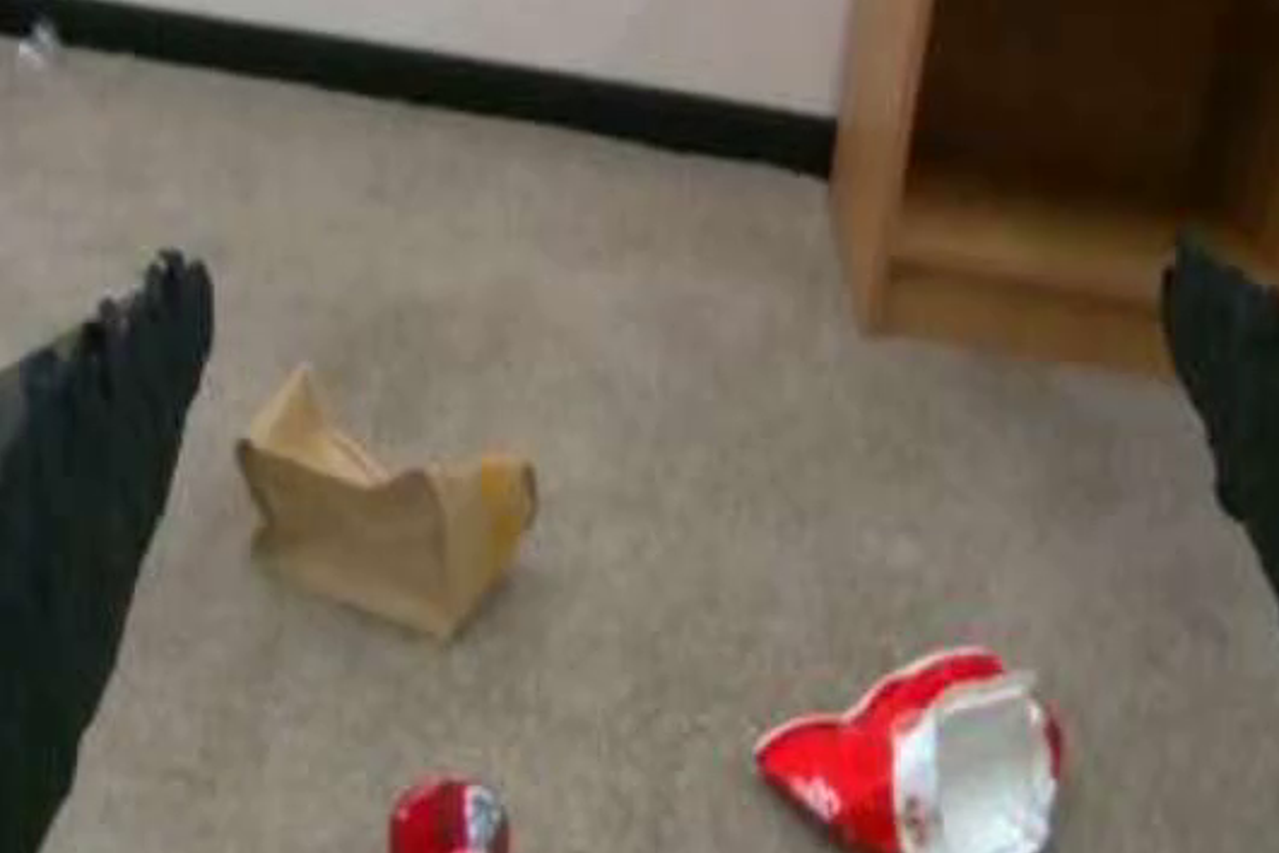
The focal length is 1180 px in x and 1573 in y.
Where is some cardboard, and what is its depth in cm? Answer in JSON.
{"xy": [384, 531], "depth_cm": 67.3}
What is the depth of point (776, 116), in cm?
134.0
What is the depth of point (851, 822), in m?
0.596
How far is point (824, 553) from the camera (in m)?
0.811
